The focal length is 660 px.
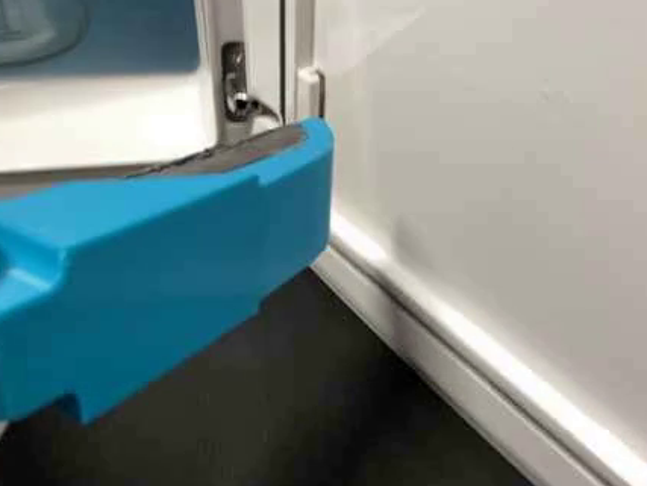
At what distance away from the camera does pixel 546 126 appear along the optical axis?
16.2cm

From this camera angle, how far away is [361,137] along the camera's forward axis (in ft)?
0.76

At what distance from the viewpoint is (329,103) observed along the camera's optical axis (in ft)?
0.80

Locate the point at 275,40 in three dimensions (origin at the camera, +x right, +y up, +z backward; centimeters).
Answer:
(-1.8, 7.8, -25.3)

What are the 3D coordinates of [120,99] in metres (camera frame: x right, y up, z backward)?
(-0.107, 0.076, -0.353)

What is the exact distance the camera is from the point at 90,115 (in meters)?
0.34

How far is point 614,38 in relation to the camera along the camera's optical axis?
0.14m

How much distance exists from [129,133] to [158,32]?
0.10 m

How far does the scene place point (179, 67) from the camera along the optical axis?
1.244ft

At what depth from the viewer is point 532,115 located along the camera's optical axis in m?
0.16

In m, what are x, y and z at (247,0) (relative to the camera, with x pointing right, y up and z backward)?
(-0.030, 0.096, -0.261)

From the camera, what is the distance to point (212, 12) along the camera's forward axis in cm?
27.3

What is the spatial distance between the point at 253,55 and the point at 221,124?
3.9 centimetres

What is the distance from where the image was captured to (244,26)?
26.9cm

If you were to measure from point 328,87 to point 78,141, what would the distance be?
14.2 cm
